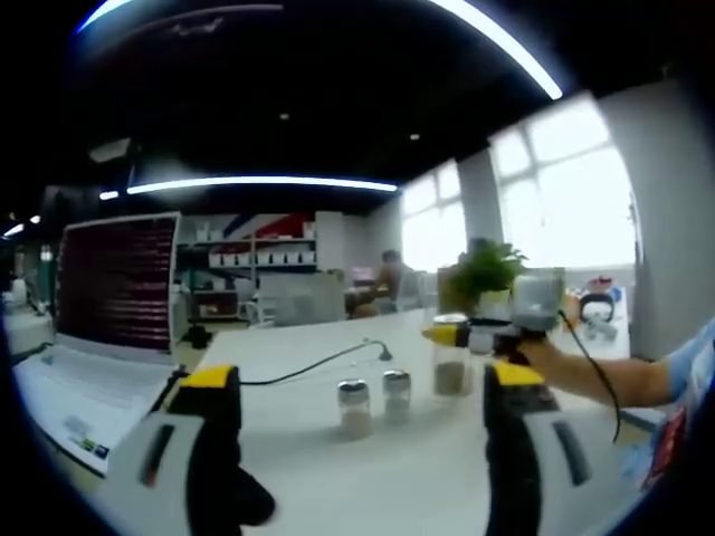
Question: Which is at less depth: the plant at (486,275) or pixel (534,341)?
Answer: pixel (534,341)

Question: Is the separation between pixel (522,134) and the camera under 1.5 m?
Answer: no

Question: Pixel (409,351) — depth (m)? Digits only.
Answer: 0.68

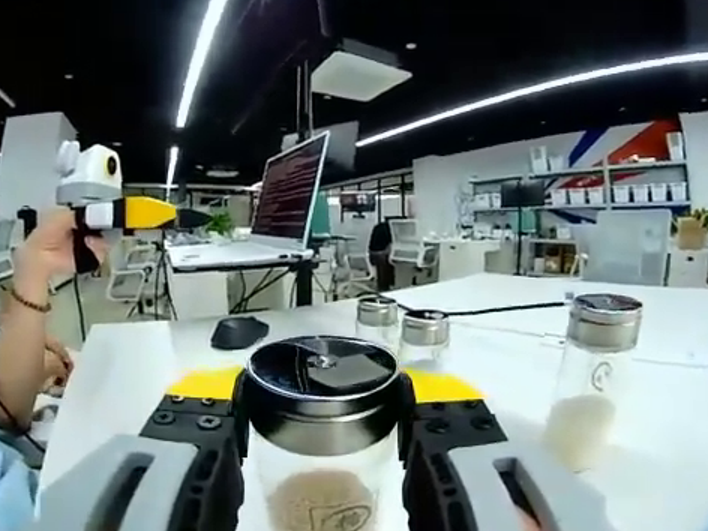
Question: Which is at less depth: the mouse at (239,332) or pixel (147,32)?
Answer: mouse at (239,332)

Question: Is the separation between pixel (210,27) and the camera under 0.8 m?
Answer: no

Question: Pixel (161,26) — depth (m)? Digits only.
Answer: 1.84

